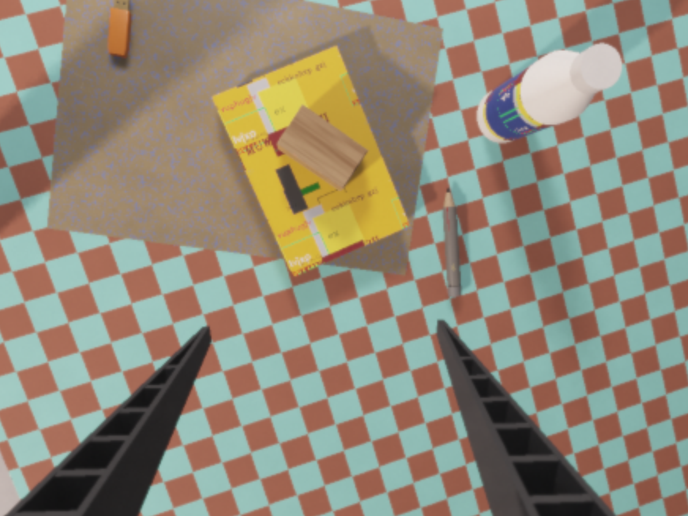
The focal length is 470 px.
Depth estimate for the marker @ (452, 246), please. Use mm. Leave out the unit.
464
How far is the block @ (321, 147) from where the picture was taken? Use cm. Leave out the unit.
39.4
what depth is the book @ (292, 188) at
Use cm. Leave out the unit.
43.0
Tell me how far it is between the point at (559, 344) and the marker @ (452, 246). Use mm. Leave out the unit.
168
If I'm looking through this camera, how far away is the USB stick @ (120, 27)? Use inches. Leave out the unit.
16.7
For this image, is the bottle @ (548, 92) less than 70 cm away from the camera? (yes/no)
yes
